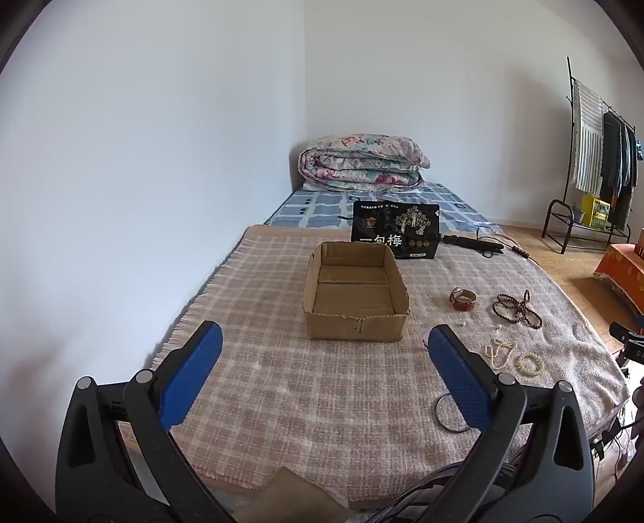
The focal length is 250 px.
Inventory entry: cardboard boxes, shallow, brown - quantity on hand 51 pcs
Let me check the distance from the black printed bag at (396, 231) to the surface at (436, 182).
Roughly 140.7 centimetres.

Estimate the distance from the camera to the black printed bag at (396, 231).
Roughly 62.3 centimetres.

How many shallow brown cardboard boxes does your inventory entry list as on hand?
51 pcs

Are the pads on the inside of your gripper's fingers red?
No, they're blue.

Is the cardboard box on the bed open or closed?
The cardboard box is open at the top.

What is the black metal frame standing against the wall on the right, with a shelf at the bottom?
It is a clothes rack with garments hanging on it.

